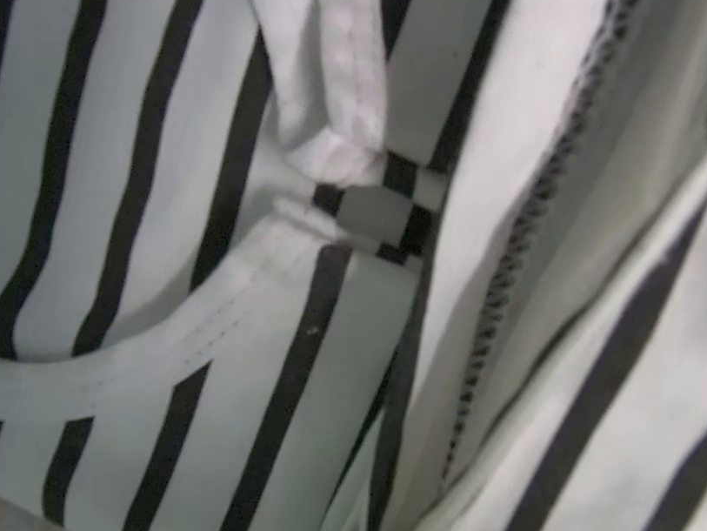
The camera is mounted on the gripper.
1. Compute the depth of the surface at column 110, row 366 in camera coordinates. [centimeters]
13.2
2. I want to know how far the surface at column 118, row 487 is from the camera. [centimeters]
13.6
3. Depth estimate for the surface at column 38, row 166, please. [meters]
0.129
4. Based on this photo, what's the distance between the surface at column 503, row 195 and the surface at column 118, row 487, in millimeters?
105
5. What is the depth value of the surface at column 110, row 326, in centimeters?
13.1
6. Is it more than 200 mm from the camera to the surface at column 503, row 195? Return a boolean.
false
